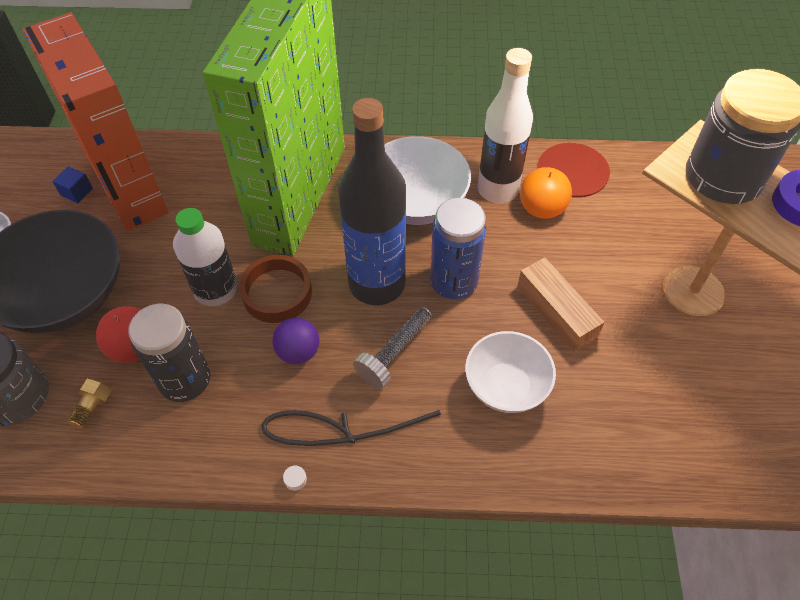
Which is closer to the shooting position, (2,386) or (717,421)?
(2,386)

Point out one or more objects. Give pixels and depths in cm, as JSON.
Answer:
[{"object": "box", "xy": [97, 118], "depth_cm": 87.7}, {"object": "cube", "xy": [72, 184], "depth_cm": 103.9}]

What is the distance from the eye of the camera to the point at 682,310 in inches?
37.45

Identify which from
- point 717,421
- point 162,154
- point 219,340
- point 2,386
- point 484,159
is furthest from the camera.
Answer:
point 162,154

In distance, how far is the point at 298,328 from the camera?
882mm

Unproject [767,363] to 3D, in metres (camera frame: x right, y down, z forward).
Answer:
(0.453, 0.078, 0.917)

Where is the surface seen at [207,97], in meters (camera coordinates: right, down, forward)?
(-0.616, -0.648, 2.383)

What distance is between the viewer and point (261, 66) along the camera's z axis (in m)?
0.773

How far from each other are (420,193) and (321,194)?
141 mm

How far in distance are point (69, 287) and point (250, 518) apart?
839 millimetres

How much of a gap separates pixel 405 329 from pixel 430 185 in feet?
0.858

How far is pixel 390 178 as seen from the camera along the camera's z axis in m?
0.799

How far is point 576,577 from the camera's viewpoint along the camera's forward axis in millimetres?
1574

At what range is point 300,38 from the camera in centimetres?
84.2

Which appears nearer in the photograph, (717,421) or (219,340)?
(717,421)

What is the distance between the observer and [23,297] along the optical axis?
966mm

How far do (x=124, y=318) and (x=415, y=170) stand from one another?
0.451 metres

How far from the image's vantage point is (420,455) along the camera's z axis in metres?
0.854
